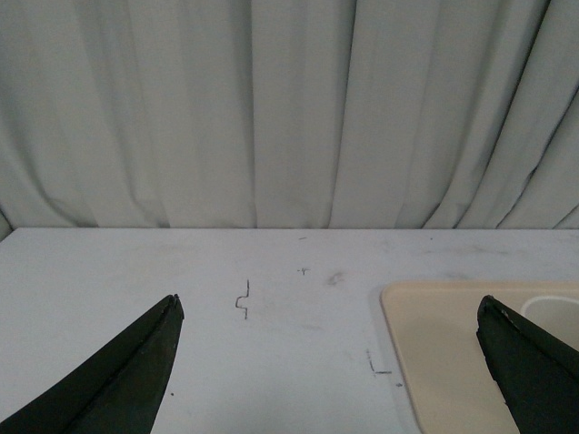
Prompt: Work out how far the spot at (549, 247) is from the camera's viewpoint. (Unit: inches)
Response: approximately 22.5 inches

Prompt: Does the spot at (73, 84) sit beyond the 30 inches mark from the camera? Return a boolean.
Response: false

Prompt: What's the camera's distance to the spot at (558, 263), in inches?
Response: approximately 21.2 inches

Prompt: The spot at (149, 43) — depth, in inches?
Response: approximately 16.6 inches

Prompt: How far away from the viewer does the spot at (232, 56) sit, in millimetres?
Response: approximately 438 millimetres

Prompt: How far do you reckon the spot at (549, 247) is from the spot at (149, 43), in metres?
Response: approximately 0.647 metres

